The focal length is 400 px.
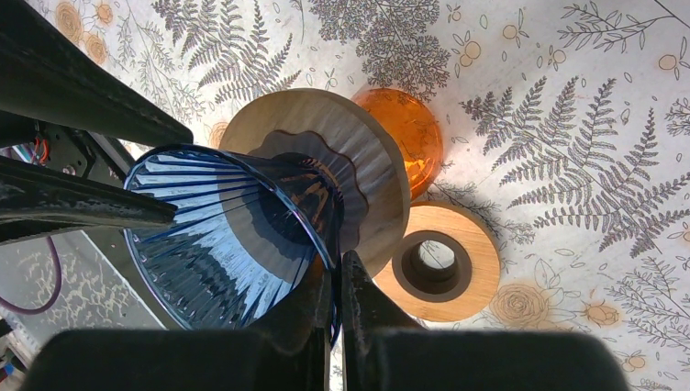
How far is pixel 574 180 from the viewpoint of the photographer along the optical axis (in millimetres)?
269

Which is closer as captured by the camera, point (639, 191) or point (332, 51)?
point (639, 191)

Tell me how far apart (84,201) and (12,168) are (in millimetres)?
18

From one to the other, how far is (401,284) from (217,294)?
0.177 meters

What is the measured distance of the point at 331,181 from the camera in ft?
0.566

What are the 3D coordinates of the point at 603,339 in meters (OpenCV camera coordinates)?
(0.194, 0.108, 0.295)

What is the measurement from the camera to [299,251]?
0.644 feet

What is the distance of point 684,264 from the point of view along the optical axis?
10.17 inches

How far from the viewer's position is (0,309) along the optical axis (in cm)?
70.3

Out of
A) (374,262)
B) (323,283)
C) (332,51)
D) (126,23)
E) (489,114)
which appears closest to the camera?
(323,283)

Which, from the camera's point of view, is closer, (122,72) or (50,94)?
(50,94)

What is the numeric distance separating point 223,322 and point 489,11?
0.794 ft

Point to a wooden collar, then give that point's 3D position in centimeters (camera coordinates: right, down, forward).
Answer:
(371,149), at (1.1, -1.9, 16.4)

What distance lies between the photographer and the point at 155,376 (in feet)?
0.101

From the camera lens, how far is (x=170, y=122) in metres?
0.133

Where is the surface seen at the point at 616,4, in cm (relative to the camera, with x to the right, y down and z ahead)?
(15.6, -11.0, 23.1)

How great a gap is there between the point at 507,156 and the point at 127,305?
20.10 inches

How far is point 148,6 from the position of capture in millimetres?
361
